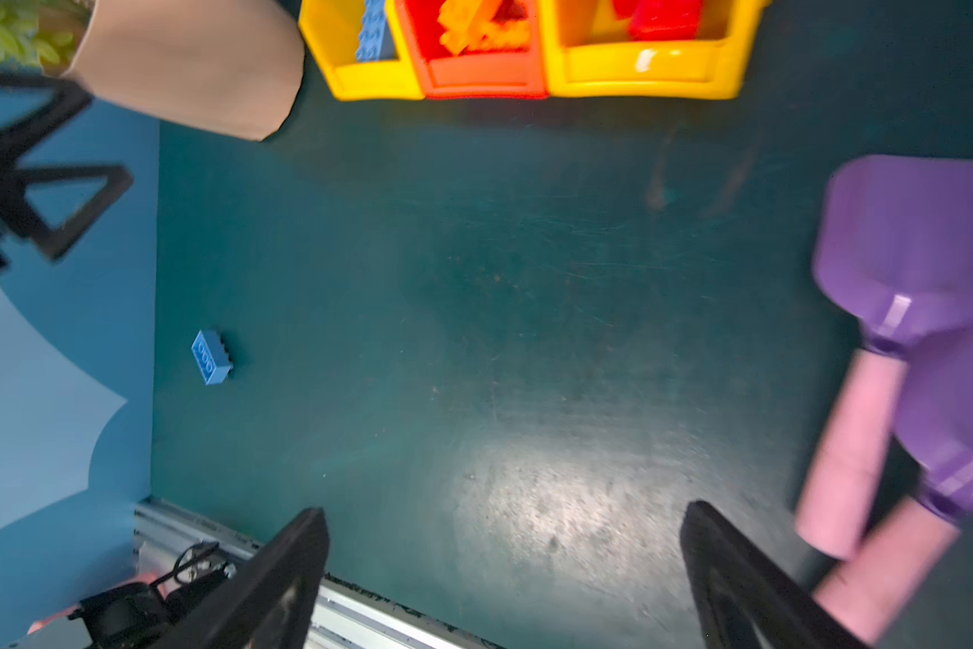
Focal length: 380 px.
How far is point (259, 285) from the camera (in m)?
0.491
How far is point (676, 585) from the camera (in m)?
0.252
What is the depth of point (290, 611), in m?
0.082
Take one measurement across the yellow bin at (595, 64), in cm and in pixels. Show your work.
True size: about 12.1 cm
Edge pixels: (542, 49), (750, 49)
Size in the image = 750 - 542 = 208 px
